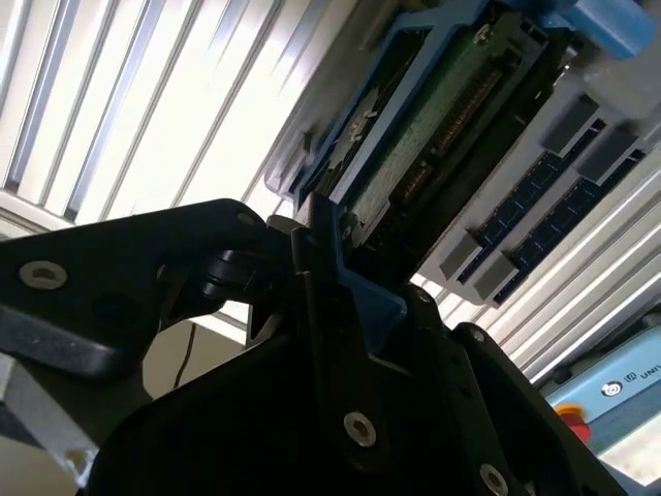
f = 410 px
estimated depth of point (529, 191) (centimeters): 27.0
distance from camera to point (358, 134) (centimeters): 18.1
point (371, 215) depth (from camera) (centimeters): 13.8
